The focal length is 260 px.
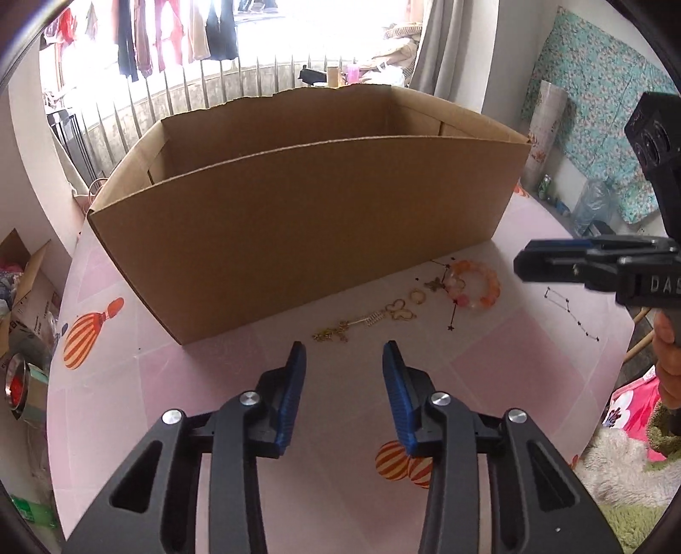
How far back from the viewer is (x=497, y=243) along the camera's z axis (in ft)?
0.749

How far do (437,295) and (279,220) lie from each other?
0.416 feet

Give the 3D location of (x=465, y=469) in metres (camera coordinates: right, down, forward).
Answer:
(0.028, 0.042, 0.044)

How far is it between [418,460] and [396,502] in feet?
0.086

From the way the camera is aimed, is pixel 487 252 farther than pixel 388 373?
Yes

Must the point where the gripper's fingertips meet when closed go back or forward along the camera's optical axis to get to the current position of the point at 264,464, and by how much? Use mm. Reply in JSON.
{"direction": "back", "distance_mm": 21}

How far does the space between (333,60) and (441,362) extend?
2.471 meters

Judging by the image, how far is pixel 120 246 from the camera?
8.4cm

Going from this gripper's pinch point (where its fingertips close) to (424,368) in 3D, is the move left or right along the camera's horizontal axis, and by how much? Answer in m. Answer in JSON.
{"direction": "right", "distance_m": 0.051}

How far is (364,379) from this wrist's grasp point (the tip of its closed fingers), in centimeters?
2.7

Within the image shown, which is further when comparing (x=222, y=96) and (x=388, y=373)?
(x=222, y=96)

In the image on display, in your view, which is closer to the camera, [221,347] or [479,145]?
[479,145]

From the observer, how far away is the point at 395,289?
18.7 cm

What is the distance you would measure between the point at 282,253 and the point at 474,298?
145 mm

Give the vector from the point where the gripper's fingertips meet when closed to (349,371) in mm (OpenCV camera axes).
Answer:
(5, 15, 17)

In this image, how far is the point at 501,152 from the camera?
5.38 inches

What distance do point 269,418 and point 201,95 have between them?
2.217 metres

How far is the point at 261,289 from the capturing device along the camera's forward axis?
0.145 metres

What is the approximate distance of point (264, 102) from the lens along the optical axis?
22.7 centimetres

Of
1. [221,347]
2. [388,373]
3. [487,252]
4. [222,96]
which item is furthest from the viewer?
[222,96]

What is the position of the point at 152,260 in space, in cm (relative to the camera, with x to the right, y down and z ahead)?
(-8.6, -1.2, 9.7)

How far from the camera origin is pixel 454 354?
15.4 centimetres

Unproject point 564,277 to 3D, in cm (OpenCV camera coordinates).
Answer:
(10.8, -0.4, 9.2)

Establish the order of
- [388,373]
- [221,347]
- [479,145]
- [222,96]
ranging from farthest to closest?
[222,96], [221,347], [479,145], [388,373]

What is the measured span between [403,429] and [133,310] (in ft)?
0.711

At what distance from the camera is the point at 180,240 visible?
0.322 feet

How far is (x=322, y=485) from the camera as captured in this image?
104mm
